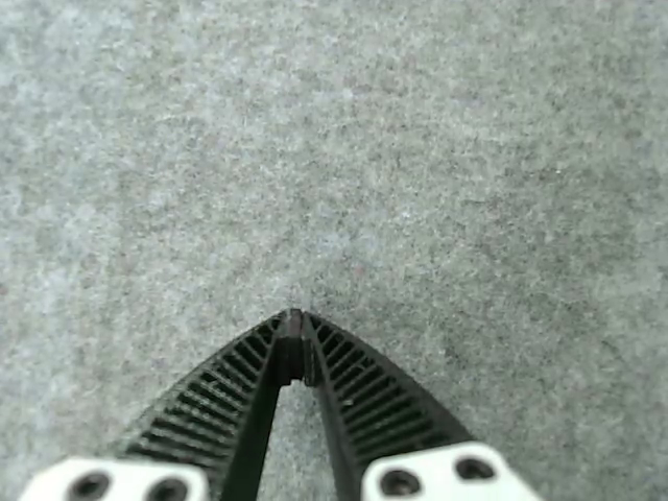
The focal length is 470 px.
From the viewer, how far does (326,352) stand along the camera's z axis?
0.356ft

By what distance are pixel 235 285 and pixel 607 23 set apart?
0.133 m

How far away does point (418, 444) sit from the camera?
7.9 cm

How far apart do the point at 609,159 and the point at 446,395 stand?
0.265ft

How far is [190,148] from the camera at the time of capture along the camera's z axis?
0.464 ft

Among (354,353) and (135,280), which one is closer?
(354,353)

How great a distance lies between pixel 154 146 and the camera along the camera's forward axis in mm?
142

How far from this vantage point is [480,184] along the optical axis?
5.36 inches

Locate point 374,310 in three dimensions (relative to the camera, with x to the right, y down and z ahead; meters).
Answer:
(0.015, 0.018, 0.134)

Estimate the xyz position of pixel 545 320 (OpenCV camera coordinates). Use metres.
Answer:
(0.061, 0.020, 0.132)

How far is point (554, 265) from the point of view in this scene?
0.133m

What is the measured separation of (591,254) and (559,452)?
0.055 meters

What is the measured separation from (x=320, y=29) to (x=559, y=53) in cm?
7.0

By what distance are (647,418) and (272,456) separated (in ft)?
0.334

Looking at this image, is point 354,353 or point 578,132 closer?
point 354,353

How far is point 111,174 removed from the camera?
142 millimetres

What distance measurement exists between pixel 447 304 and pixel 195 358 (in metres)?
0.073

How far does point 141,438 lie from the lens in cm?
8.1

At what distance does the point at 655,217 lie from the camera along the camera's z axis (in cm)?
13.3

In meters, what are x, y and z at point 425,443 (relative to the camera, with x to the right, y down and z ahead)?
(0.017, 0.033, 0.079)

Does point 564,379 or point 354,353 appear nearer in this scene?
point 354,353
